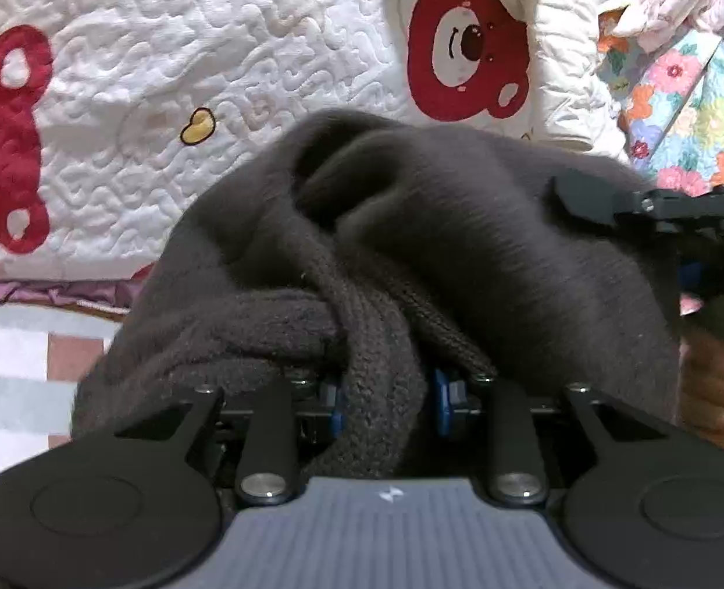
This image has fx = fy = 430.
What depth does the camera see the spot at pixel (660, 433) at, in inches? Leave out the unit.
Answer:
2.6
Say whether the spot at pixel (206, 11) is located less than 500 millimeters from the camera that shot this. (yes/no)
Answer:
yes
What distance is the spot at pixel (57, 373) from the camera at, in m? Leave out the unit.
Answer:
0.373
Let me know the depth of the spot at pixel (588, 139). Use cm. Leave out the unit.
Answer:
48.7
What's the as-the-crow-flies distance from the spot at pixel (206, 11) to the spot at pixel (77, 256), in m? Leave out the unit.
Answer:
0.299
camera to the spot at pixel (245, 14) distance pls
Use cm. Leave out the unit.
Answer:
35.2
